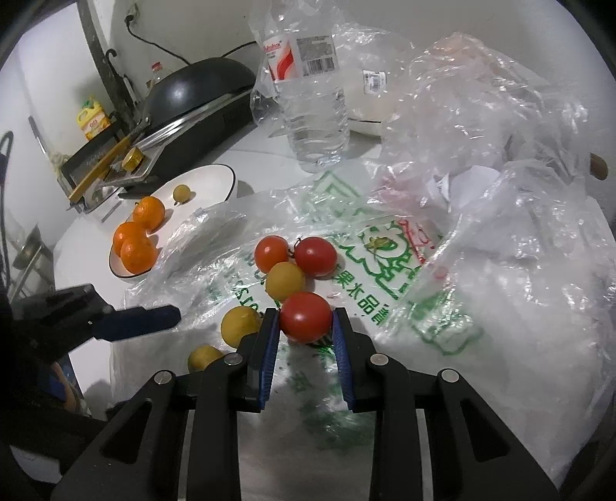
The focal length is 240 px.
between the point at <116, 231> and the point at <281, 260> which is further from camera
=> The point at <116, 231>
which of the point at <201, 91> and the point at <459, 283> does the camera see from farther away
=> The point at <201, 91>
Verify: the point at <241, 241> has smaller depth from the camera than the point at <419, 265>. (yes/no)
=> No
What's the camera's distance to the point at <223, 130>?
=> 401 millimetres
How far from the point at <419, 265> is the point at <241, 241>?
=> 133 millimetres
